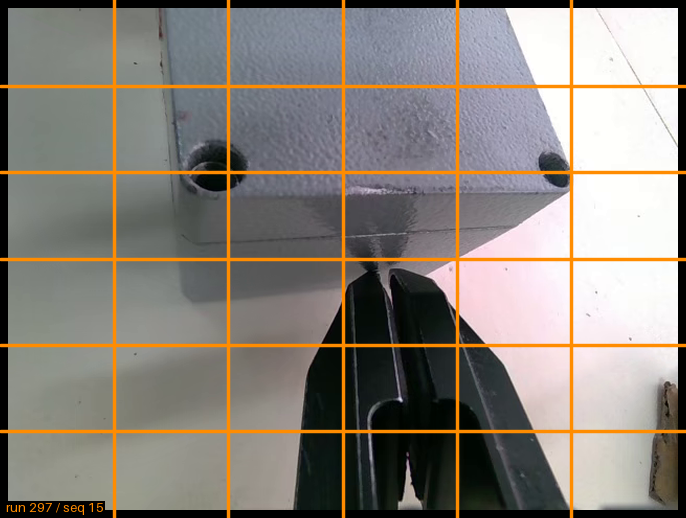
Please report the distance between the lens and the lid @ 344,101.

~0.067 m

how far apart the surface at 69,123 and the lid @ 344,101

~0.080 m

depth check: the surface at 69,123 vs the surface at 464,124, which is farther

The surface at 69,123

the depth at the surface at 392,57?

~0.073 m

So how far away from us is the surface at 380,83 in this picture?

~0.070 m

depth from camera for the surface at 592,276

~0.153 m

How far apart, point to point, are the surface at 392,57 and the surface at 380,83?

~0.007 m

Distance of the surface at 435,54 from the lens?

~0.077 m

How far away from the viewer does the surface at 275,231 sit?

~0.068 m

